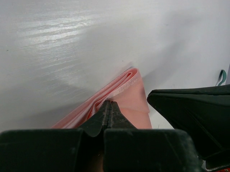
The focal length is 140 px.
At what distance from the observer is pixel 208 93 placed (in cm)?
12.9

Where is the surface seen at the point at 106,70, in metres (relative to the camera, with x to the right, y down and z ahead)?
(-0.010, -0.018, 0.146)

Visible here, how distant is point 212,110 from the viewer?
0.117 metres

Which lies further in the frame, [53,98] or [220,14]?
[220,14]

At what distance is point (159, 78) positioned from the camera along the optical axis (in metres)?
0.220

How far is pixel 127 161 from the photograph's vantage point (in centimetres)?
2.9

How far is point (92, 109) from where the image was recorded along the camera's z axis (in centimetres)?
14.1

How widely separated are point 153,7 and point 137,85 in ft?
0.320

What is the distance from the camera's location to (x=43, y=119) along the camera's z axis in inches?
4.51

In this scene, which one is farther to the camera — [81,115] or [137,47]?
[137,47]

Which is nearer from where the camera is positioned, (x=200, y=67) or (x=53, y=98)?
(x=53, y=98)

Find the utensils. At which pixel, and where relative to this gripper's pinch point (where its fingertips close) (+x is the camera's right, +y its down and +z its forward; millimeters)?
[222, 77], offset (366, -54, 318)

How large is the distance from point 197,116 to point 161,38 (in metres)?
0.119

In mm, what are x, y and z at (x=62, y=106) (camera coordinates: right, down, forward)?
(-47, 16, 123)

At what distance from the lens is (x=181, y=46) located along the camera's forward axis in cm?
24.3

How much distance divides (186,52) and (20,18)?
0.261 meters

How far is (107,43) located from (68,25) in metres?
0.041

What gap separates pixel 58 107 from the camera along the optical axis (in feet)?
0.396
